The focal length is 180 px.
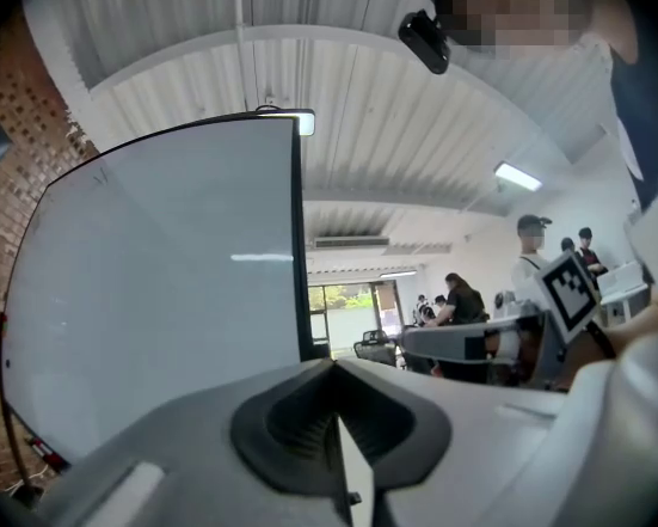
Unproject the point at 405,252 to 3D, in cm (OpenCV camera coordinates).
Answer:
(171.5, -24.9, 388.9)

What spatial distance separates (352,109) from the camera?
4.108 feet

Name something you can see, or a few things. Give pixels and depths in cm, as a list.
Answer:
- whiteboard (153, 292): 20.0 cm

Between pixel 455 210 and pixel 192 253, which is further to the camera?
pixel 455 210

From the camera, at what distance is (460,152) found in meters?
1.666

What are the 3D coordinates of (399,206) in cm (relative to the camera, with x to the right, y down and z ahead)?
(93.3, -76.3, 226.4)

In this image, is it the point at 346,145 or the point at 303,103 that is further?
the point at 346,145

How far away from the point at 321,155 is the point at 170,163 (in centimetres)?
166.0

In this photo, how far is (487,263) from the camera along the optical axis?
3.159 meters

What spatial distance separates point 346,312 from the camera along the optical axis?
13.066ft

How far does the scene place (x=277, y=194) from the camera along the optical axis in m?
0.292

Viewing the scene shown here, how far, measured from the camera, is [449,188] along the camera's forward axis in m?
2.251

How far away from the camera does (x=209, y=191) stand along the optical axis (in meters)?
0.272

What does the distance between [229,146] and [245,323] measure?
0.364m

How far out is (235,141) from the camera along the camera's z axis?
0.328 m

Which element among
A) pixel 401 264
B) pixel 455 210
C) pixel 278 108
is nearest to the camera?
pixel 278 108

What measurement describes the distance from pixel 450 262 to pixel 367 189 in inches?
127.31

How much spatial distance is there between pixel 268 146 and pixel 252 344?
0.378 metres
